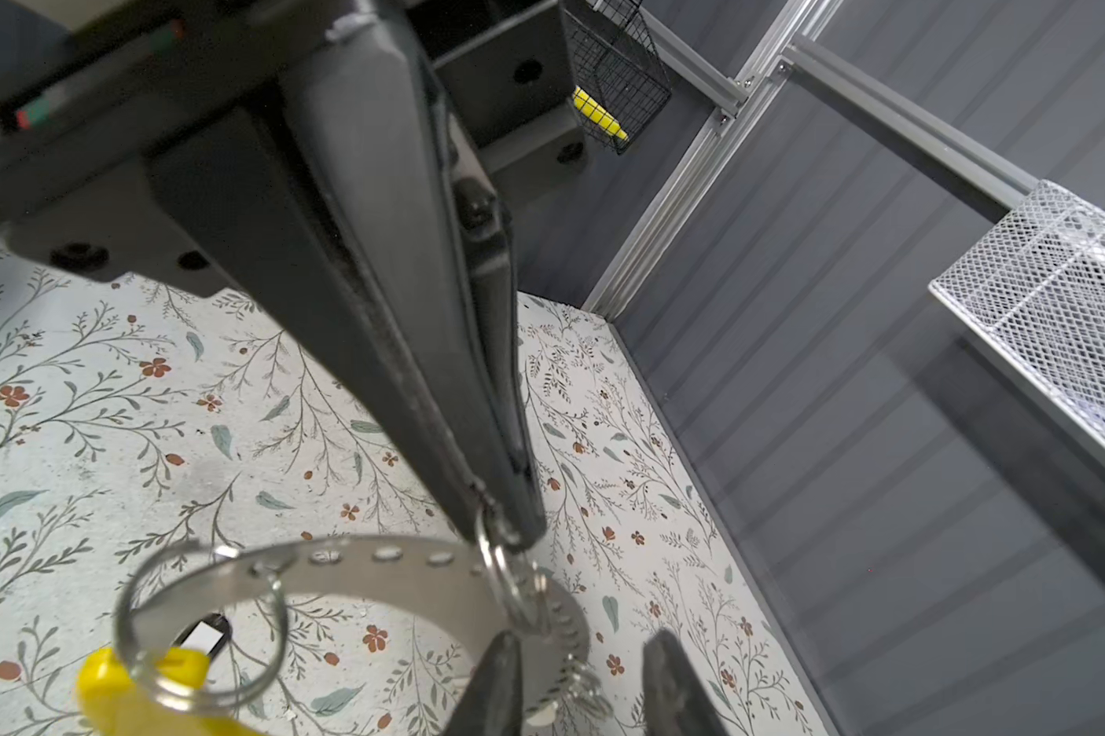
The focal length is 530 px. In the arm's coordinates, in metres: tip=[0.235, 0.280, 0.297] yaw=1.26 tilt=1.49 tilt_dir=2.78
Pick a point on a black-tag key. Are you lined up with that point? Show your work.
Black-tag key: pixel (211, 636)
Where the gripper would land if lowered straight down: below the image
Gap right in the image: about -0.069 m
Gap up in the image: about 0.127 m
Image right, in the arm's axes = (cos(yaw), sin(yaw)) = (cos(1.26), sin(1.26)) = (0.306, 0.952)
Image up, in the arm's axes = (-sin(yaw), cos(yaw)) = (-0.952, 0.306)
Move = gap right * image right + gap up * image up = -0.069 * (0.306, 0.952) + 0.127 * (-0.952, 0.306) = (-0.142, -0.027) m
Goal = tip + move = (0.235, 0.280) + (-0.142, -0.027) = (0.093, 0.253) m
Distance to move = sqrt((-0.142)^2 + (-0.027)^2) = 0.145 m
Lined up (within 0.02 m)? 0.145 >= 0.02, so no
